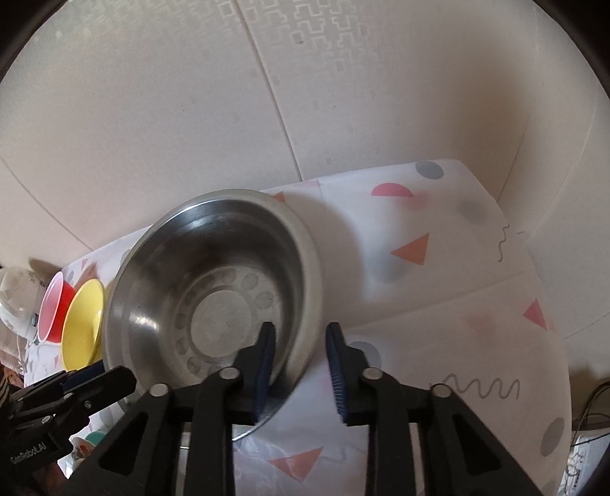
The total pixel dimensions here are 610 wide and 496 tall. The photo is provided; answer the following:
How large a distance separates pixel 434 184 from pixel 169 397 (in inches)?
10.76

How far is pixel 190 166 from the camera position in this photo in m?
0.241

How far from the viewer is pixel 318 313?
110mm

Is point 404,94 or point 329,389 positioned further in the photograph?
point 404,94

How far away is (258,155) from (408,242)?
0.610 ft

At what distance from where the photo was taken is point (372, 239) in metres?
0.196

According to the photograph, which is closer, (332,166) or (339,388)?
(339,388)

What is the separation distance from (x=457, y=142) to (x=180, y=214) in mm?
333

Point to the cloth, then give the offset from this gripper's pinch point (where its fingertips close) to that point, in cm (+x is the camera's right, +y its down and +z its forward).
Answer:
(439, 305), offset (10.1, -0.7, 2.2)

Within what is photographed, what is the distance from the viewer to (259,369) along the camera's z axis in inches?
3.19

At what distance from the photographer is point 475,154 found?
23.9 centimetres

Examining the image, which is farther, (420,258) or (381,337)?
(420,258)

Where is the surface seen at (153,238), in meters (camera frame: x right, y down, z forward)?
(-0.119, -0.022, 0.162)

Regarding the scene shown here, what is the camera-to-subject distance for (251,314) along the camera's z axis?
0.529 feet

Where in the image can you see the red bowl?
(57, 305)

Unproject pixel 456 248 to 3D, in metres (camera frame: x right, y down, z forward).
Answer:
(0.133, -0.014, 0.169)

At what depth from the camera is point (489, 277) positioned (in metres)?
0.146

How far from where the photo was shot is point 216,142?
0.223m

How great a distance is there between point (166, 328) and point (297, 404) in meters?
0.118

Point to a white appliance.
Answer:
(15, 301)
